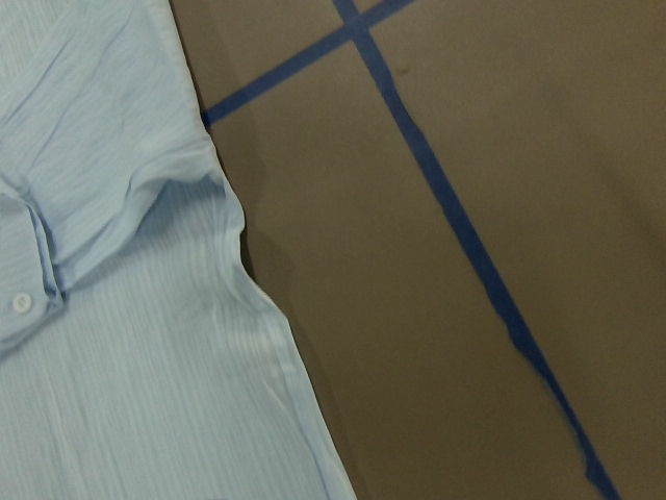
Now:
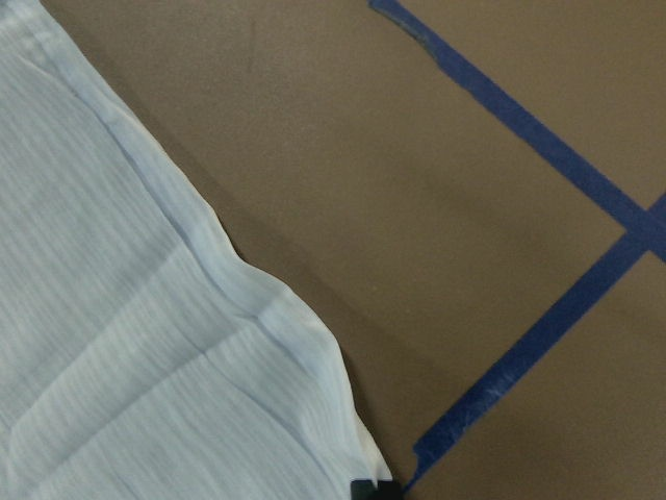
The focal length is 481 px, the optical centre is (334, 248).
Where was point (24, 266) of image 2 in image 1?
out of view
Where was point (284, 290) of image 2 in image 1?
out of view
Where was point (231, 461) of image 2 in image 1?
out of view
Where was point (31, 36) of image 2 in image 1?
[274, 359]
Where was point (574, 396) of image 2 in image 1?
out of view
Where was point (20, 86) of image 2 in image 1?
[254, 398]
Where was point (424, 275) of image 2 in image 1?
out of view
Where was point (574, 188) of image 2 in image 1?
out of view
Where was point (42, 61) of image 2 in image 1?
[278, 386]
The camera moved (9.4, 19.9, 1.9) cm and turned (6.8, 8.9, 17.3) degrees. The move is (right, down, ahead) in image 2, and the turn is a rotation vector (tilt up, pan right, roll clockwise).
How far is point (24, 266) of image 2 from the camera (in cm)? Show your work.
In image 1: out of view, so can't triangulate
Estimated depth ≈ 21.1 cm
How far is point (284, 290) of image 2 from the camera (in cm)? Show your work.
In image 1: out of view, so can't triangulate
Estimated depth ≈ 18.8 cm
